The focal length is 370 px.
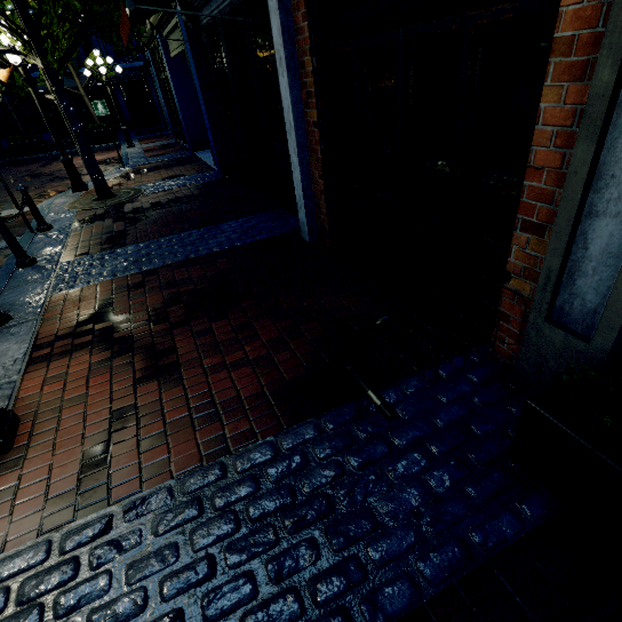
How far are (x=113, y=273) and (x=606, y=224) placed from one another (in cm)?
558

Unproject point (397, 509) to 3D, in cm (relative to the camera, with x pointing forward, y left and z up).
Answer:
(199, -49, -113)

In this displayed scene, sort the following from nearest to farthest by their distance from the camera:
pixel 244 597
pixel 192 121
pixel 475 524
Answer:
pixel 244 597 < pixel 475 524 < pixel 192 121

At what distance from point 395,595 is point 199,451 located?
1.53 metres

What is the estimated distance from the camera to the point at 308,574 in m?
1.77

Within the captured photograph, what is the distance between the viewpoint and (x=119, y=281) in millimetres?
5166

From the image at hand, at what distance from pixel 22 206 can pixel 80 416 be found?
18.9 feet

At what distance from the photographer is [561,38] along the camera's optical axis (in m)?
1.82

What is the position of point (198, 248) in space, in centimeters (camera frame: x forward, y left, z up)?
(582, 174, 95)

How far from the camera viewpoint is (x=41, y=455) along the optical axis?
8.85ft

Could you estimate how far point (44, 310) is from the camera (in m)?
4.71

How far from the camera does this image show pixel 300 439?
8.16 feet

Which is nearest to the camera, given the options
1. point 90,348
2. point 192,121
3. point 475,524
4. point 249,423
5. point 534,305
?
point 475,524

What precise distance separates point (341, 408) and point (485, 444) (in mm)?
992

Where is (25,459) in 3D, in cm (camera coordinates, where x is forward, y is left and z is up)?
(270, 209, -110)

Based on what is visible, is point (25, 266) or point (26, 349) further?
point (25, 266)

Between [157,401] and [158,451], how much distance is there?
0.54 meters

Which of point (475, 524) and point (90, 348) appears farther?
point (90, 348)

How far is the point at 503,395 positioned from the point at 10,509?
3.42 metres

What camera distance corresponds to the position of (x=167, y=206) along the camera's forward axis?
27.2ft

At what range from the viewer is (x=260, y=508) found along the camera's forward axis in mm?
2105

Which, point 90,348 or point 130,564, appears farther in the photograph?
point 90,348

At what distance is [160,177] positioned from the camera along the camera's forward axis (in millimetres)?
11133
